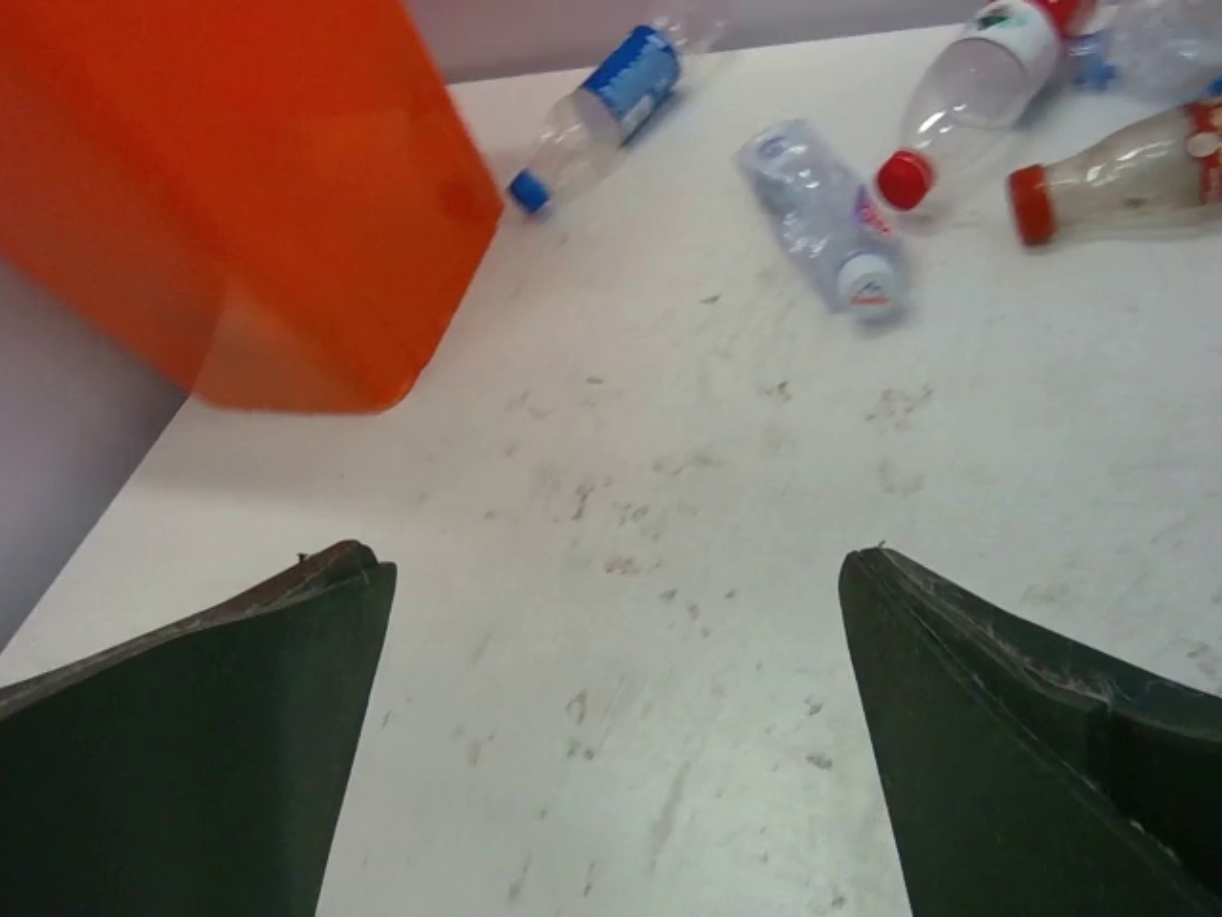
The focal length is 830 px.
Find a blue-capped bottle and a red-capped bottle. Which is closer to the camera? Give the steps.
Blue-capped bottle: at (602, 113), depth ≈ 64.2 cm
Red-capped bottle: at (990, 71), depth ≈ 49.7 cm
Comparison: 49.7 < 64.2
Closer to the camera: red-capped bottle
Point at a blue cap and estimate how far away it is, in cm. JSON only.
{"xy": [529, 191], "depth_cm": 63.9}
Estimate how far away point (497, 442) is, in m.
0.54
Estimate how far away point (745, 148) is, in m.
0.56
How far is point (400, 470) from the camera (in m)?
0.56
